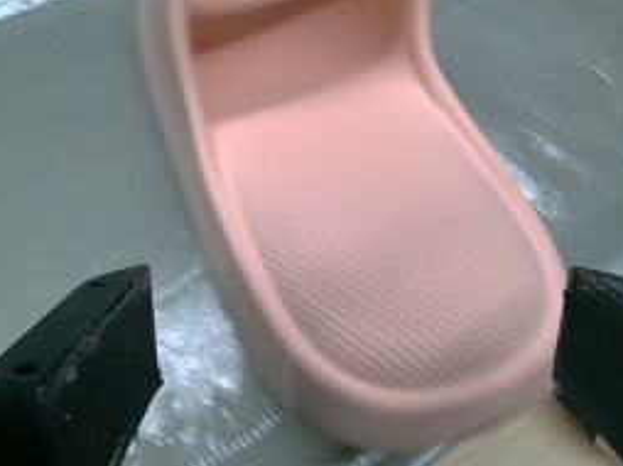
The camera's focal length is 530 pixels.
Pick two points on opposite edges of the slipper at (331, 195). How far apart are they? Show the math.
True size ≈ 11.0 cm
Edge pixels: (205, 243), (485, 138)
Size in pixels = sqrt((485 - 205)^2 + (243 - 138)^2) = 299 px
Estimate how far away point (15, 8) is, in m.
0.235
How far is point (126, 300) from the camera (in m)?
0.084
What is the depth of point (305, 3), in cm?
23.2
